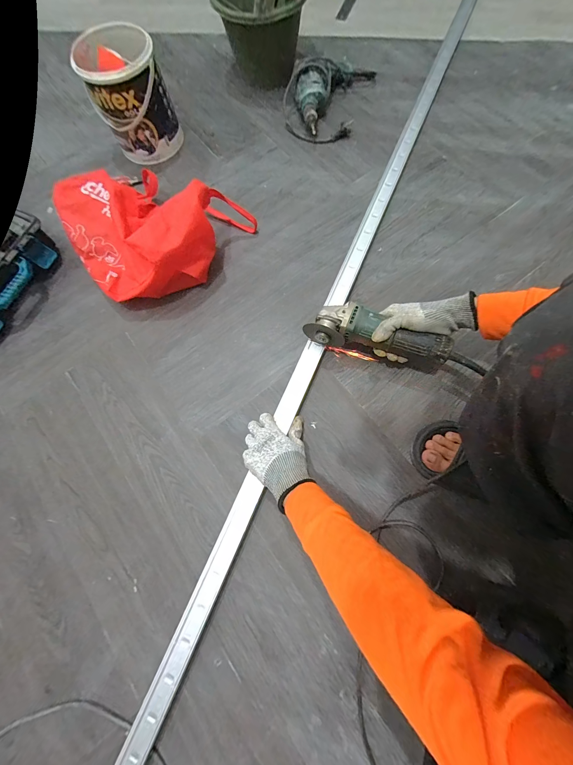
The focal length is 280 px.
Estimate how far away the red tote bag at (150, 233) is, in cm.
63.3
